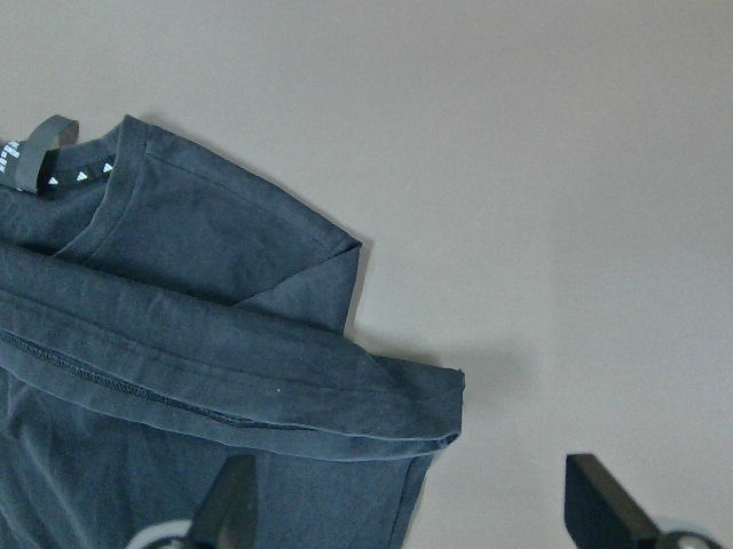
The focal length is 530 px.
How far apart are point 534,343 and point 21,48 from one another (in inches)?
15.48

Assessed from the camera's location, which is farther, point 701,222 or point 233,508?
point 701,222

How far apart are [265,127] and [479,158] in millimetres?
131

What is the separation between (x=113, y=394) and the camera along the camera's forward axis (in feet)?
1.000

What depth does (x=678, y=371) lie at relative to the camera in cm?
25.8

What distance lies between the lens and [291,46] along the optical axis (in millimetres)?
327

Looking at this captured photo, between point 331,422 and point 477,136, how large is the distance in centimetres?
17.5

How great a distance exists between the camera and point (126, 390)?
303 mm

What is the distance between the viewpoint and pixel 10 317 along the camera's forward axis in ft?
1.052

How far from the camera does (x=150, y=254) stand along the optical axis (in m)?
0.322

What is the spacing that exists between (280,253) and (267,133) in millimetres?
76

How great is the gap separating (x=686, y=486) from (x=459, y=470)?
10.7 centimetres

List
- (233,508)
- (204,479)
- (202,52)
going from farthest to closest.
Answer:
(202,52) → (204,479) → (233,508)

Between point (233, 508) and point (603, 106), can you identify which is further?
point (603, 106)

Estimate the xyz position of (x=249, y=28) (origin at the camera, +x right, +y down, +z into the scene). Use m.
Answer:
(-0.074, -0.155, 0.333)

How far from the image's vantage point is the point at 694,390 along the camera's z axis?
0.838 feet

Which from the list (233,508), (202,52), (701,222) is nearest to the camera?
(233,508)

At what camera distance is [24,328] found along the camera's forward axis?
318mm

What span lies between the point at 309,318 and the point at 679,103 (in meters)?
0.227

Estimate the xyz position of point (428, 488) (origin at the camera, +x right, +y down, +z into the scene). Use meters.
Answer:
(0.033, 0.114, 0.278)

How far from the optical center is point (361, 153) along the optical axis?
308 millimetres

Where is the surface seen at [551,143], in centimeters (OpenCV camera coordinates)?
(10.0, -7.0, 28.6)

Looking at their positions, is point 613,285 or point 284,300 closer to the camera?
point 613,285
